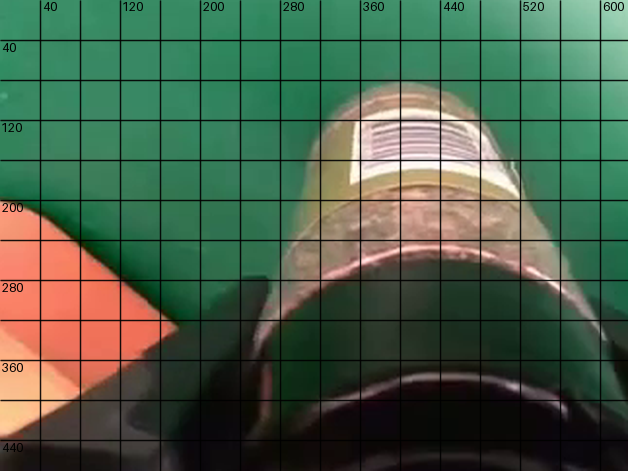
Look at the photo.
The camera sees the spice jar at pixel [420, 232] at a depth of 3.0 inches.
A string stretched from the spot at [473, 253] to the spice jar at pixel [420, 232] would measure 0.3 inches.
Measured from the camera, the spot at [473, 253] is 2.9 inches away.
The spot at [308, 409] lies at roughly 2.3 inches from the camera.
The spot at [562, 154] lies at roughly 5.8 inches from the camera.
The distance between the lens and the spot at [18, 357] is 4.7 inches.
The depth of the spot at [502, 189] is 3.7 inches.
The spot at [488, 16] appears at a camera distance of 5.4 inches.
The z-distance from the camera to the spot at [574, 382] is 2.3 inches.
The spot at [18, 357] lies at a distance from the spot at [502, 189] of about 3.6 inches.
